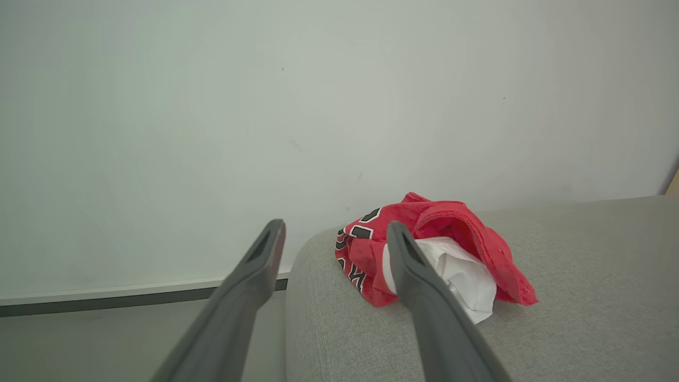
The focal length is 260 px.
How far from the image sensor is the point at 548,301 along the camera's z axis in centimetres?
26.6

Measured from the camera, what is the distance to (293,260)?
74.7cm

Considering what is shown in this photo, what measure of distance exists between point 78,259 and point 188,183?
1.154 feet

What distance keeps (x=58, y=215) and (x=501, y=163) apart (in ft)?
3.704

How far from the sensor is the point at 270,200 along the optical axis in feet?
2.140

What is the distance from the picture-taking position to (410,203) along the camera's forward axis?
28.0 centimetres

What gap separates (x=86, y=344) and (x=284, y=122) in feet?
2.328

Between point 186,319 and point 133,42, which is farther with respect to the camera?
point 186,319

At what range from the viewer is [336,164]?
643mm

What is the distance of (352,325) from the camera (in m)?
0.274

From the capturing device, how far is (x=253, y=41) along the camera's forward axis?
0.498 metres

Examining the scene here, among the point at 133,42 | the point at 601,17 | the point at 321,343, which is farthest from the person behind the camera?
the point at 601,17

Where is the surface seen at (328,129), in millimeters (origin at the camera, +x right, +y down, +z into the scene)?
(-22, -192, 602)

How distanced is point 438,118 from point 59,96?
0.805 metres

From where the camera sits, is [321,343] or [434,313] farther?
[321,343]

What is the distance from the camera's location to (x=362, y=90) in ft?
1.896

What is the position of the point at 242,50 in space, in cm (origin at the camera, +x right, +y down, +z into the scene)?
(-18.7, -31.7, 50.1)

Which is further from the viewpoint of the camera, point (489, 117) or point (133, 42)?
point (489, 117)

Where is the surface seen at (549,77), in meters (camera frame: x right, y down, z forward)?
(0.544, -0.345, 0.641)

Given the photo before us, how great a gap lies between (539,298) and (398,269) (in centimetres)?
27.7

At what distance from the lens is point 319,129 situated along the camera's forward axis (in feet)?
1.960

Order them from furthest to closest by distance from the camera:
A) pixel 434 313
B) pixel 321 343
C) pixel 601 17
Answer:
pixel 601 17
pixel 321 343
pixel 434 313

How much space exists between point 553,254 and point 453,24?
0.514m
